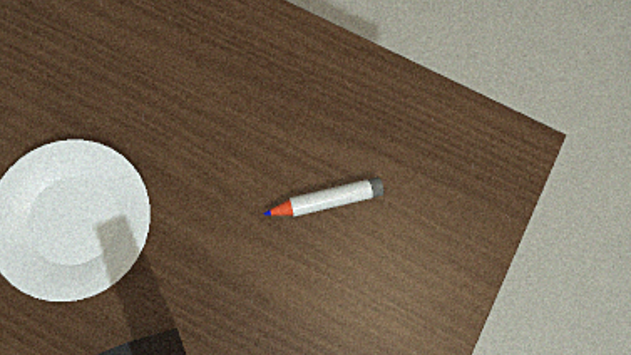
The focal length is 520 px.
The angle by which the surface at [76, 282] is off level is 18 deg.
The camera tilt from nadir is 14 deg.
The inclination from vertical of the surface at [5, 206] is 73 deg.
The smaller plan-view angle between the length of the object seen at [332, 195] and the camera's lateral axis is 15 deg.
